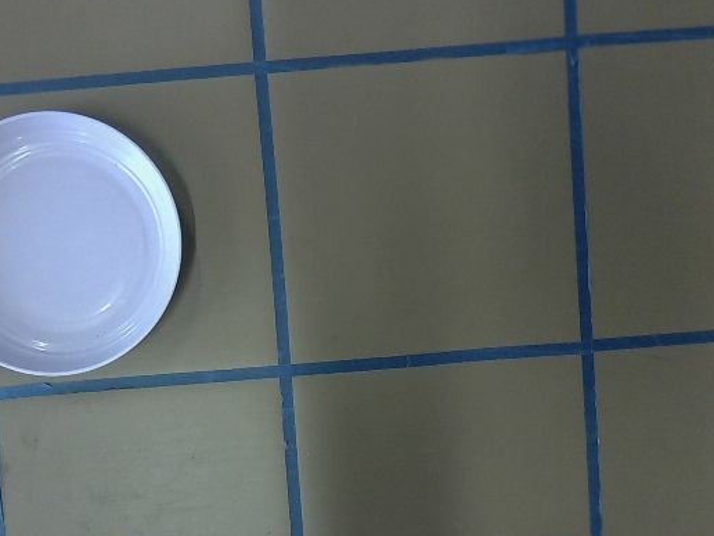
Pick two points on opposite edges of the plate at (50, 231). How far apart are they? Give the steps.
Actual size ~ 19.9 cm
Opposite edges: (50, 111), (50, 374)
Apparent size = 374 - 111 = 263 px
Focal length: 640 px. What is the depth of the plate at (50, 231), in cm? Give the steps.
Depth = focal length * actual size / apparent size = 640 * 19.9 / 263 = 48.4 cm
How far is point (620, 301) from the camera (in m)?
0.505
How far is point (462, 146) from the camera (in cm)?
50.2
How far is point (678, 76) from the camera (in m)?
0.498
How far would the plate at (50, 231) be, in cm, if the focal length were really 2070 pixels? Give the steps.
Depth = focal length * actual size / apparent size = 2070 * 19.9 / 263 = 156.6 cm
